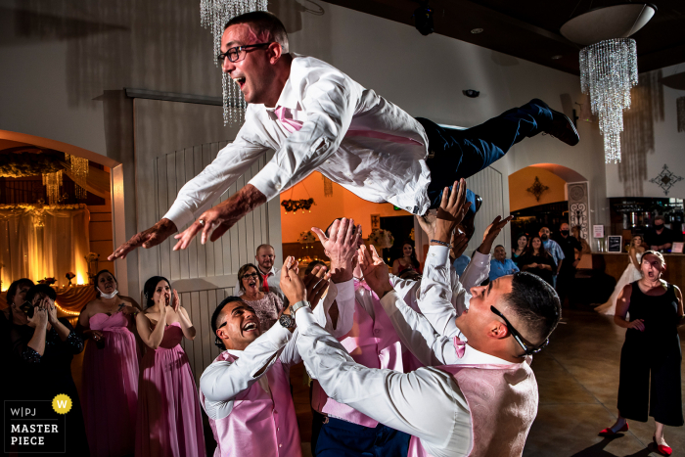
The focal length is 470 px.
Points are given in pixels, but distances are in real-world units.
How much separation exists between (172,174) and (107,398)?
7.27 feet

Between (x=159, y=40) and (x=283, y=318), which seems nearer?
(x=283, y=318)

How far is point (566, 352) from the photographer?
6.12 m

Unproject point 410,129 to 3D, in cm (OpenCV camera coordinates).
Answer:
(23, -33, 159)

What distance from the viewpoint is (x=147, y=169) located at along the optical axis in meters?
4.71

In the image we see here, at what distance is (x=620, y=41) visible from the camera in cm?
759

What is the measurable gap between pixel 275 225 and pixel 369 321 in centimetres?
341

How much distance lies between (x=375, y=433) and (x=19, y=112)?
412cm

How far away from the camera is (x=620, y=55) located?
7.66 meters

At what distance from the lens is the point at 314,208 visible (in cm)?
1160

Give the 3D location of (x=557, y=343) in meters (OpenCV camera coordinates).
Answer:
(2.97, 1.60, 6.54)

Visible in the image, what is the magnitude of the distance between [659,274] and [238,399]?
3425mm

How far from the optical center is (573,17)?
641cm

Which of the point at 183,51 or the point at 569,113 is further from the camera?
the point at 569,113

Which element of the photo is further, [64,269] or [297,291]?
[64,269]

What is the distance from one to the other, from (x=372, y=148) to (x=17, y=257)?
35.5 ft

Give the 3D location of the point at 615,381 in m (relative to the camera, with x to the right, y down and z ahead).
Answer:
(2.94, 1.64, 5.09)

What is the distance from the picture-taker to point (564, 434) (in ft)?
12.8

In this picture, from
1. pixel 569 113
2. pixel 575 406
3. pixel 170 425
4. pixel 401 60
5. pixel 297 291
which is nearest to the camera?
pixel 297 291

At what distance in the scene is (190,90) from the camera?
507 centimetres

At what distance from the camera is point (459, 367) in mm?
1438

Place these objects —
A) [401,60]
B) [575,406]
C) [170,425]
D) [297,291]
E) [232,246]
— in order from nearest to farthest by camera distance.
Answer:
[297,291] < [170,425] < [575,406] < [232,246] < [401,60]

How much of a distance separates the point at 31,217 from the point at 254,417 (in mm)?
10153
